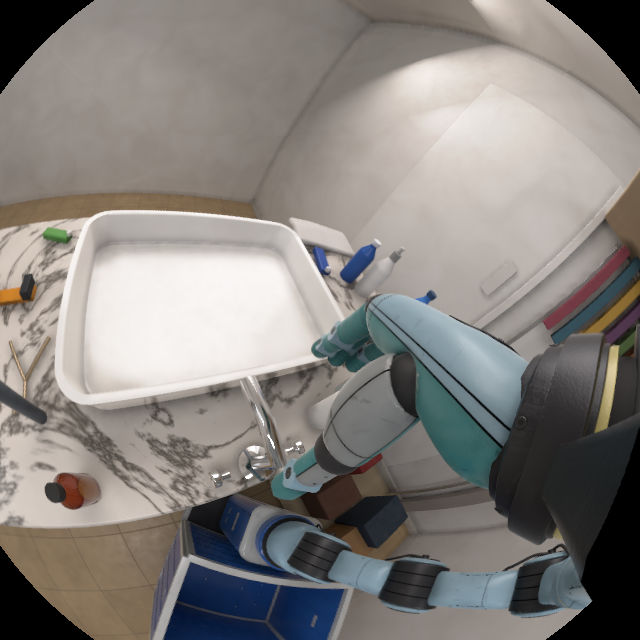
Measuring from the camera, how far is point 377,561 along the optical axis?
278 millimetres

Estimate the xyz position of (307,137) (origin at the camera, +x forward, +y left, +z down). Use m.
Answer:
(1.795, 0.120, -1.754)

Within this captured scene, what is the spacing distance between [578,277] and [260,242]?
1.325 meters

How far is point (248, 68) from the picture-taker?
117.6 cm

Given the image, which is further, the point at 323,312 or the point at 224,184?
the point at 224,184

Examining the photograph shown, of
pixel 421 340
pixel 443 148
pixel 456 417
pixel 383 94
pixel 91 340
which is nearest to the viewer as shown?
pixel 456 417

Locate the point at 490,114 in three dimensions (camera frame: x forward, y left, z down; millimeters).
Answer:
(677, -919, -1108)

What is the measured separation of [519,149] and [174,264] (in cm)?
153.0

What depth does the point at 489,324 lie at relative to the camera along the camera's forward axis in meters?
0.937

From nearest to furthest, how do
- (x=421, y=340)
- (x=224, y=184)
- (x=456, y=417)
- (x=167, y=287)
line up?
(x=456, y=417) → (x=421, y=340) → (x=167, y=287) → (x=224, y=184)

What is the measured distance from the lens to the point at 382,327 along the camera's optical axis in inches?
4.42

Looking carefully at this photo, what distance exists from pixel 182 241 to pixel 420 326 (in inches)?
26.65

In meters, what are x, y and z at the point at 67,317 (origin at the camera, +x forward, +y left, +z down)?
(0.233, 0.425, -0.004)

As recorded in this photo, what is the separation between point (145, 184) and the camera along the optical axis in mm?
1713

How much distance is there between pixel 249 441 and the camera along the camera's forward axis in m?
0.398

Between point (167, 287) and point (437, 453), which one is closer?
point (167, 287)

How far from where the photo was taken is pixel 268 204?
237.5 cm

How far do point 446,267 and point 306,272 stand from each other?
81.7cm

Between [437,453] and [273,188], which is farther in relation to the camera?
[273,188]

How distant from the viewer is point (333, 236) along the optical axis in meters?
1.017

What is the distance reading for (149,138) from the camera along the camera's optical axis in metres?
1.332

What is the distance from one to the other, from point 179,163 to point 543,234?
2.943m

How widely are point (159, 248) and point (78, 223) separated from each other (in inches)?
12.45
